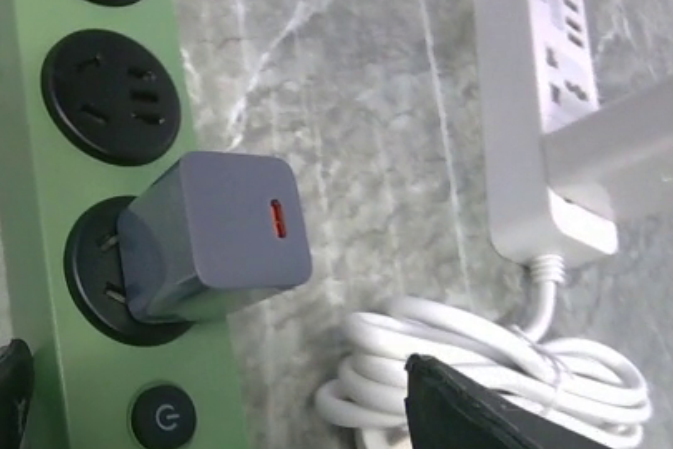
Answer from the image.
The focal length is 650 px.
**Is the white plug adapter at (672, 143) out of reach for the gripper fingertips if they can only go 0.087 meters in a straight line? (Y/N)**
Y

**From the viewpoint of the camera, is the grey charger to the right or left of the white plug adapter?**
left

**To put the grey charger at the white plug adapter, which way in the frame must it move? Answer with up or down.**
up

